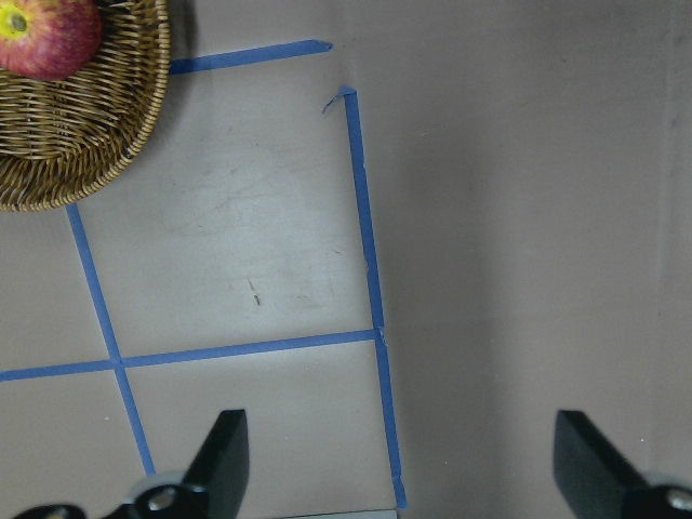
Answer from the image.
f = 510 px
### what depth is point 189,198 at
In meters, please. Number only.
0.404

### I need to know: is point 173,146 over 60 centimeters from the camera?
nope

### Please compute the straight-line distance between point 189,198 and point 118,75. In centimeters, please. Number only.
10.2

